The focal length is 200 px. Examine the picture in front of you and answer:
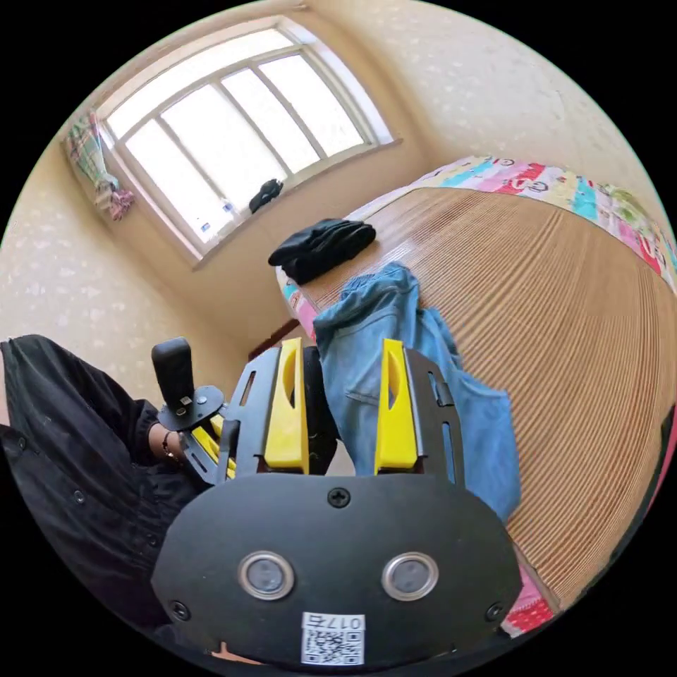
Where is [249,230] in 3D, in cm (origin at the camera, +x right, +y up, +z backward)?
(-61.4, 78.0, -113.6)

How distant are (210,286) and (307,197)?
953 millimetres

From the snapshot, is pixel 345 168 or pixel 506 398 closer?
pixel 506 398

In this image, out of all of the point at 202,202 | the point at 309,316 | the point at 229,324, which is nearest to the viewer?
the point at 309,316

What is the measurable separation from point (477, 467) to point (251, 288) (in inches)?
62.56

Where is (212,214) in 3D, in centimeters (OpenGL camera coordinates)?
(-92.9, 95.8, -107.4)

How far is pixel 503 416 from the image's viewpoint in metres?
0.179

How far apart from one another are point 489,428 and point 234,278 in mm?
1582

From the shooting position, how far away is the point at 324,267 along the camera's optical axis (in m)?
0.606

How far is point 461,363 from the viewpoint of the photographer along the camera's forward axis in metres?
0.251

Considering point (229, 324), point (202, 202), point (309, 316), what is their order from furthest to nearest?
point (229, 324) > point (202, 202) > point (309, 316)

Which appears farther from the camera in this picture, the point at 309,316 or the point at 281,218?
the point at 281,218

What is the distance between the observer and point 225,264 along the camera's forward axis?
1204mm

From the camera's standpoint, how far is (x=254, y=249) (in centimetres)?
122.0

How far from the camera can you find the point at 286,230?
122.3 cm

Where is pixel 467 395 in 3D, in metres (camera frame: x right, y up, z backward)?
(0.160, -0.063, -0.213)

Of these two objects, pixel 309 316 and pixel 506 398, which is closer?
pixel 506 398

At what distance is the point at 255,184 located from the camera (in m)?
1.085

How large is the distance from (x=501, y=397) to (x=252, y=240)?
1500mm

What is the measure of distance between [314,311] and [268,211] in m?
1.082

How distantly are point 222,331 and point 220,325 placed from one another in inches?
2.25

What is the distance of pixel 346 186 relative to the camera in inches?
45.78

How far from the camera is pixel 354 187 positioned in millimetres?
1179
